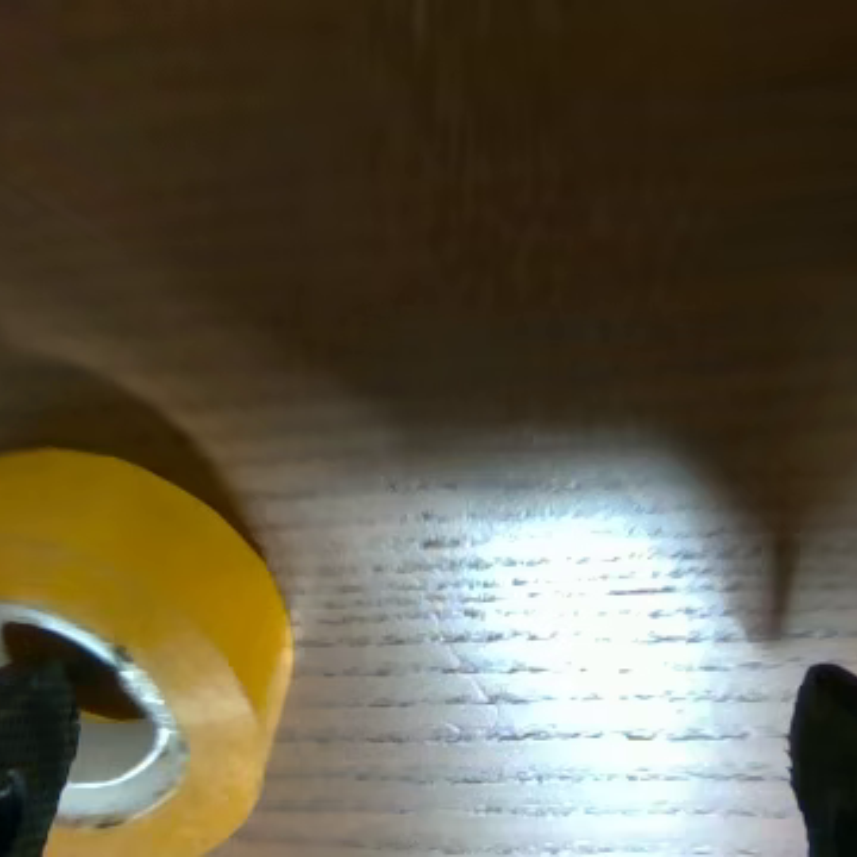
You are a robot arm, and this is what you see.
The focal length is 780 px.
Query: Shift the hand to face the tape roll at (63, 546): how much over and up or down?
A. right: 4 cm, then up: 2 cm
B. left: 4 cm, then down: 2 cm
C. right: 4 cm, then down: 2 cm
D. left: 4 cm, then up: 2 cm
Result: D. left: 4 cm, then up: 2 cm
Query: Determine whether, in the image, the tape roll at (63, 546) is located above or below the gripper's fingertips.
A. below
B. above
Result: B. above
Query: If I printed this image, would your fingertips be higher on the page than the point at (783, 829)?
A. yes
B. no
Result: A. yes
